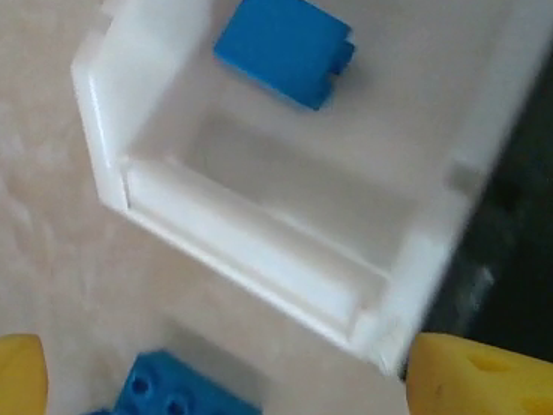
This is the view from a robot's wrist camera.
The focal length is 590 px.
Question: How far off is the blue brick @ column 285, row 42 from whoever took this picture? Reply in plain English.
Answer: The blue brick @ column 285, row 42 sits 20.7 cm from the camera.

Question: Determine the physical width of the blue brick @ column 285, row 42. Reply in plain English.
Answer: For the blue brick @ column 285, row 42, the width is 4.4 cm.

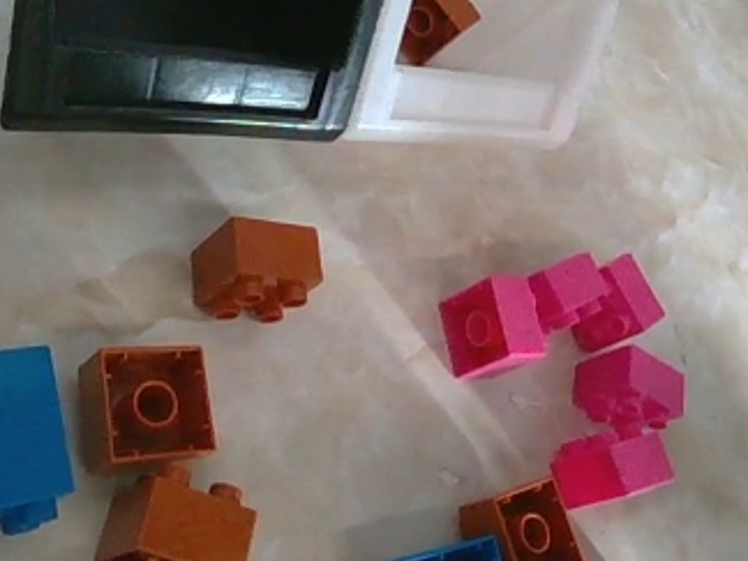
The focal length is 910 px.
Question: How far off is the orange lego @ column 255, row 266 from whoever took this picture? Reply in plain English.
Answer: The orange lego @ column 255, row 266 sits 28.0 cm from the camera.

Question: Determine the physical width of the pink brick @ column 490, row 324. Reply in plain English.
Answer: For the pink brick @ column 490, row 324, the width is 3.7 cm.

